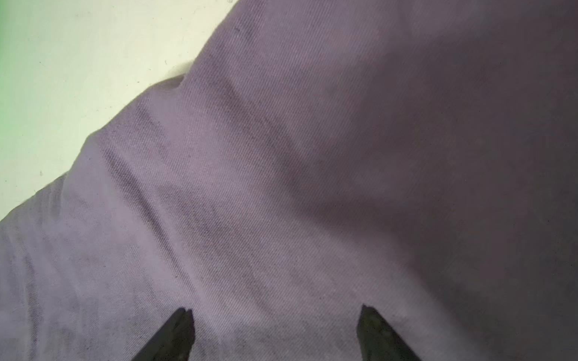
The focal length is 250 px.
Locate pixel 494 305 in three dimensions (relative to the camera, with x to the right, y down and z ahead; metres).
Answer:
(0.089, 0.051, 0.115)

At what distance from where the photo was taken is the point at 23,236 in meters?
0.24

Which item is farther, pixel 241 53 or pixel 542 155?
pixel 241 53

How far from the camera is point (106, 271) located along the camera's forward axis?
7.30 inches

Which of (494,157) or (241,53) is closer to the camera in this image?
(494,157)

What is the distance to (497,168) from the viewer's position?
11.3 centimetres

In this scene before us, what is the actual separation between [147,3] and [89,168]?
129mm

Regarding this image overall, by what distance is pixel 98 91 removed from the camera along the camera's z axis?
206mm

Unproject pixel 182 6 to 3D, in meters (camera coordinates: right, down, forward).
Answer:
(-0.077, -0.116, 0.174)

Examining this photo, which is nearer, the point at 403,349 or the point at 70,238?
the point at 403,349

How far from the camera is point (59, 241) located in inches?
8.53

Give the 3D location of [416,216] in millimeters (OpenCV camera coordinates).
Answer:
(61, 16, 124)

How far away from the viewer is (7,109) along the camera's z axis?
10.28 inches

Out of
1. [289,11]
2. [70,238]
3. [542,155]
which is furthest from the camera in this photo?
[70,238]

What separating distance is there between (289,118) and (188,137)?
61mm

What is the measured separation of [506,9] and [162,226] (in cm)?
20.3

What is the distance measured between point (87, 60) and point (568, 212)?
0.33 meters

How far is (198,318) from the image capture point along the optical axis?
0.15 m

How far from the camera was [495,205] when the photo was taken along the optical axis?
0.11 metres

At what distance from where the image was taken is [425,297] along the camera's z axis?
12.1cm

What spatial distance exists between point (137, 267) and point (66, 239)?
9.9 centimetres

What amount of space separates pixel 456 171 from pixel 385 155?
0.101 ft

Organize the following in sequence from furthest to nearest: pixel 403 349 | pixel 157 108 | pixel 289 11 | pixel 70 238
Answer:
1. pixel 70 238
2. pixel 157 108
3. pixel 289 11
4. pixel 403 349
